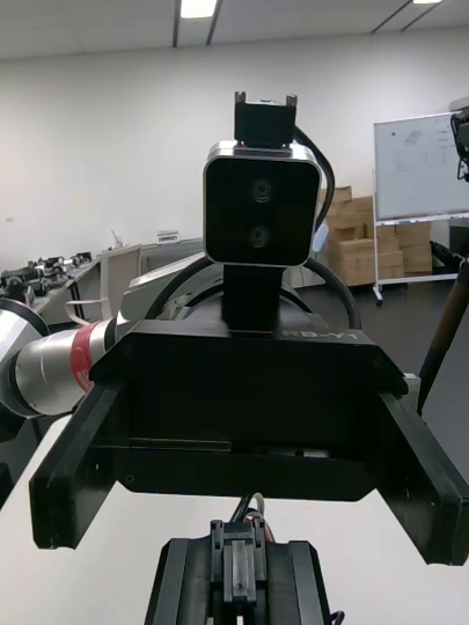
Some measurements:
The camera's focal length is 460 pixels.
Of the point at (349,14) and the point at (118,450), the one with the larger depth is the point at (349,14).
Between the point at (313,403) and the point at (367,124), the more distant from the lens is the point at (367,124).
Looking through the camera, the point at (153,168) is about 4.6 m away.
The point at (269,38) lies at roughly 4.6 m from the camera.
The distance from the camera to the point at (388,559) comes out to 0.5 m.
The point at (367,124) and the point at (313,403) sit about 5.2 m from each other.
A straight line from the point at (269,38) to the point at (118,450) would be 5.3 m long.
